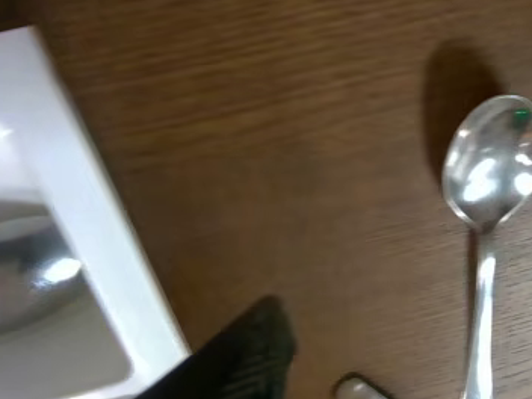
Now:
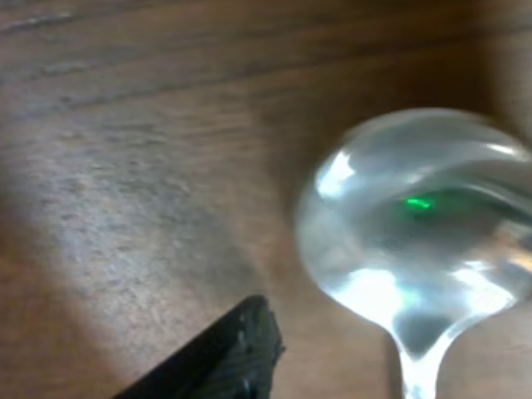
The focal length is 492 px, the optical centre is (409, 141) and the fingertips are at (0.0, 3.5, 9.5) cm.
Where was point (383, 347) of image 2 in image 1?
[468, 240]
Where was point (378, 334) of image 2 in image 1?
[467, 230]
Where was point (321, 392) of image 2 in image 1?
[434, 277]
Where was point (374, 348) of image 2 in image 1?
[463, 241]
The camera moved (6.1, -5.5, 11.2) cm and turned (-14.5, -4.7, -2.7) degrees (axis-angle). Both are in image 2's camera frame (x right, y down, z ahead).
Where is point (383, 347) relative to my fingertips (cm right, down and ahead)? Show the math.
Same point in image 1: (468, 240)
Lens distortion: small
With the camera's turn undone = (468, 240) rotated by (14.5, 4.7, 2.7) degrees = (506, 118)
Parallax in y = 118 − 347 = -229 px
Pixels from centre = 118 − 141 = -23 px
Depth = (focal length × move down − pixels from centre × move ahead) / parallax = (492 × (-5.5) − (-23) × 11.2) / (-229) = (-2706 − (-257.6)) / (-229) = -2448.4 / (-229) = 10.7 cm
Right of the camera = (x − centre x) × depth / focal length = (383 − 409) × 10.7 / 492 = -0.6 cm
Down from the camera = (y − centre y) × depth / focal length = (347 − 141) × 10.7 / 492 = 4.5 cm
Offset = (right, down, depth) − fingertips = (-0.6, 4.5, 10.7) − (0.0, 3.5, 9.5) = (-0.6, 1.0, 1.2) cm
Would the fingertips close on that exact spot? maybe
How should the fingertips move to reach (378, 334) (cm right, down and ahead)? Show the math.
Same point in image 1: (467, 230)
Lens distortion: small
With the camera's turn undone = (467, 230) rotated by (14.5, 4.7, 2.7) degrees = (506, 108)
Parallax in y = 108 − 334 = -226 px
Pixels from centre = 108 − 141 = -33 px
Depth = (focal length × move down − pixels from centre × move ahead) / parallax = (492 × (-5.5) − (-33) × 11.2) / (-226) = (-2706 − (-369.6)) / (-226) = -2336.4 / (-226) = 10.3 cm
Right of the camera = (x − centre x) × depth / focal length = (378 − 409) × 10.3 / 492 = -0.6 cm
Down from the camera = (y − centre y) × depth / focal length = (334 − 141) × 10.3 / 492 = 4.0 cm
Offset = (right, down, depth) − fingertips = (-0.6, 4.0, 10.3) − (0.0, 3.5, 9.5) = (-0.6, 0.5, 0.8) cm
Would the fingertips close on that exact spot? maybe
